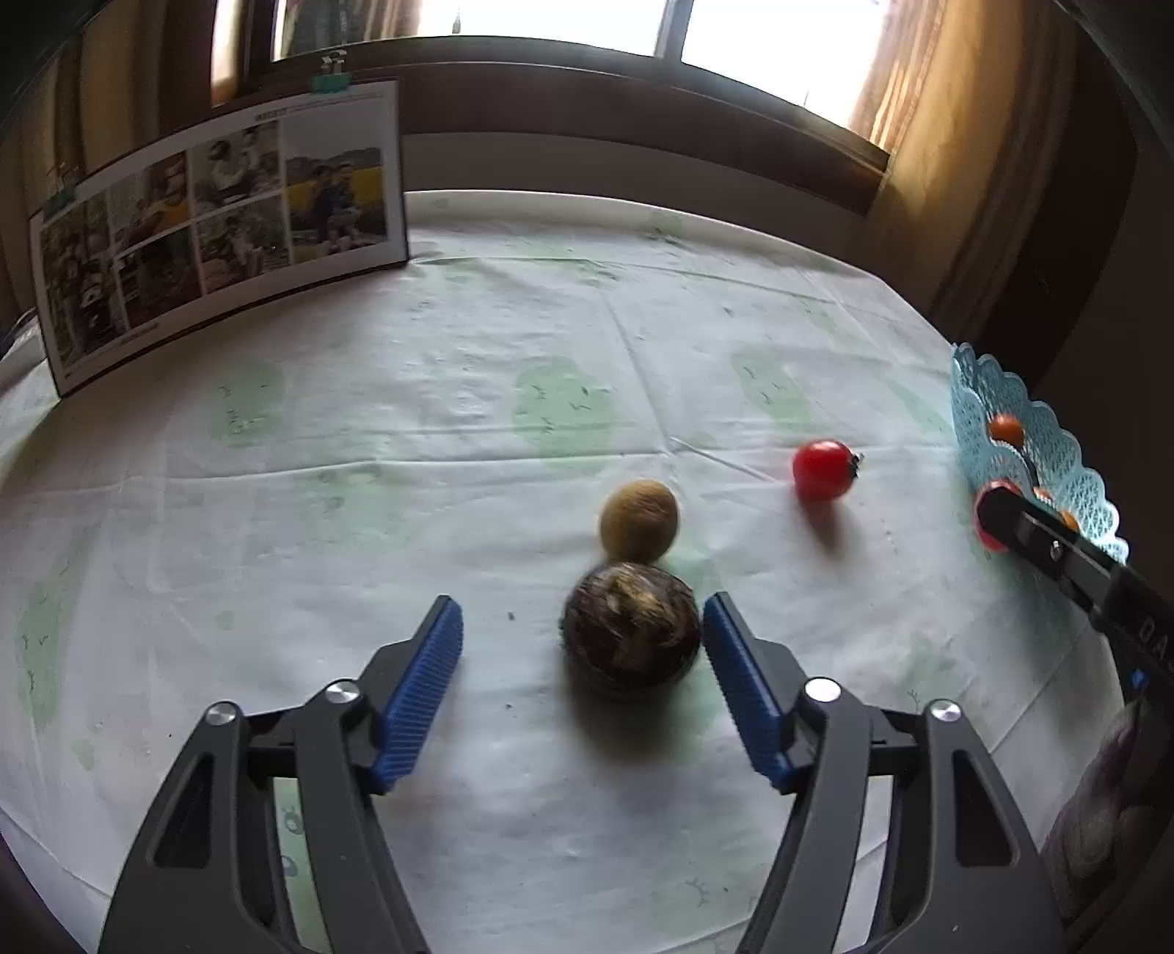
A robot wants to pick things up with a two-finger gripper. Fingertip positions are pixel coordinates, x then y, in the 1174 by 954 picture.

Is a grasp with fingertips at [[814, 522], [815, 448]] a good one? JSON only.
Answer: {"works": true}

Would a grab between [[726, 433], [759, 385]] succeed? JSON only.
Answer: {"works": false, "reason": "misses"}

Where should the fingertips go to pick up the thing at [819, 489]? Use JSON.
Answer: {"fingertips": [[759, 443], [868, 521]]}

